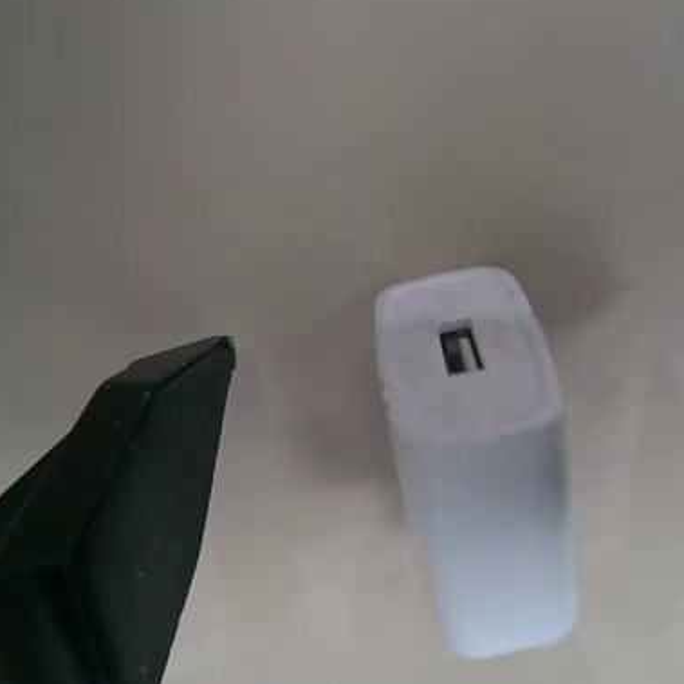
The depth of the white charger is 8.5 centimeters.
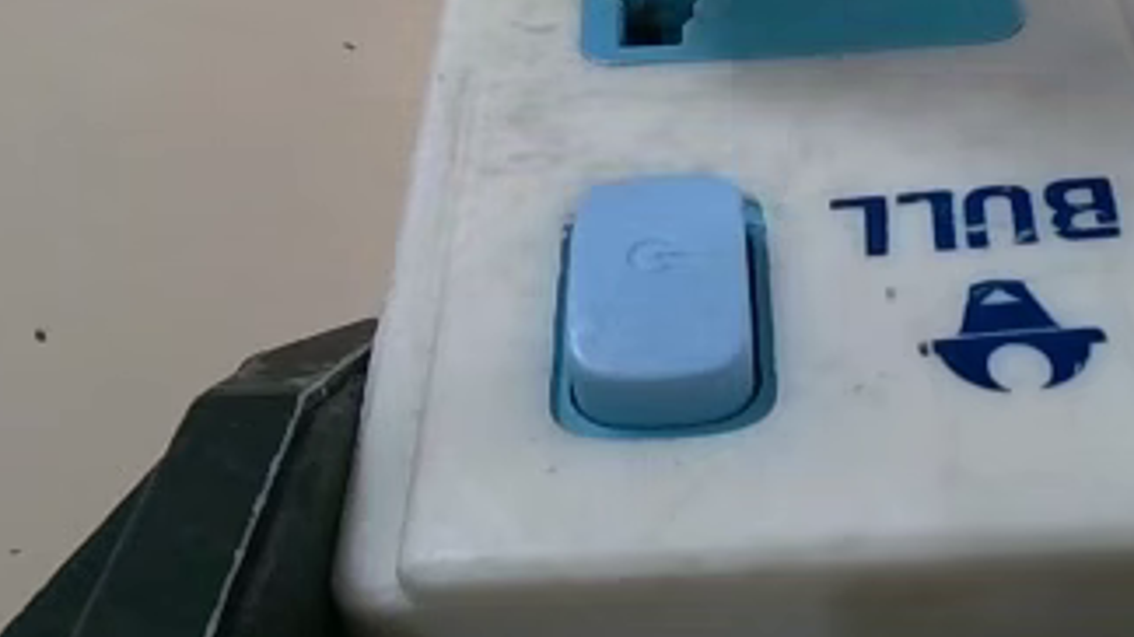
The depth of the pale blue switch is 7.7 centimeters.
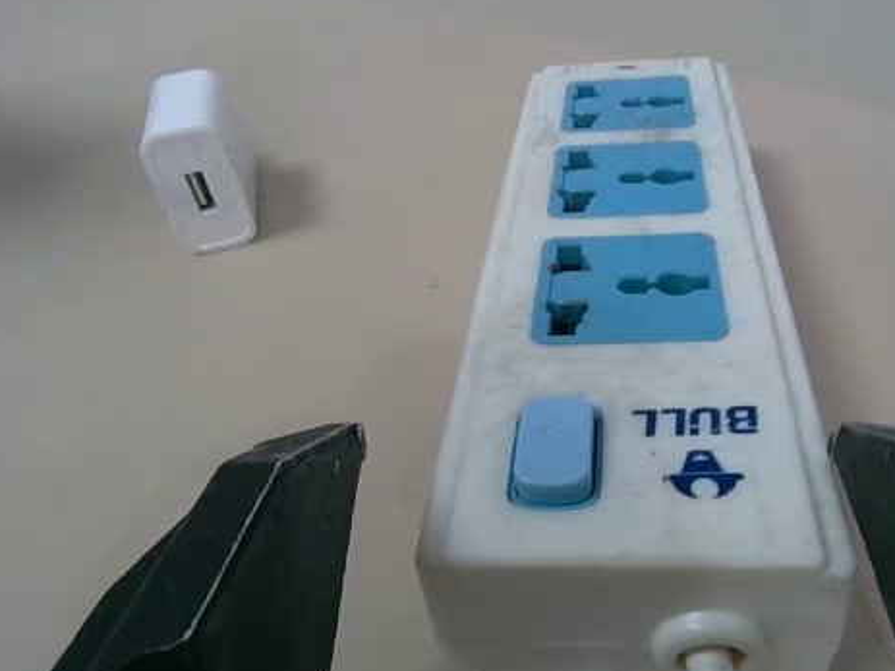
The depth of the blue switch is 10.7 centimeters.
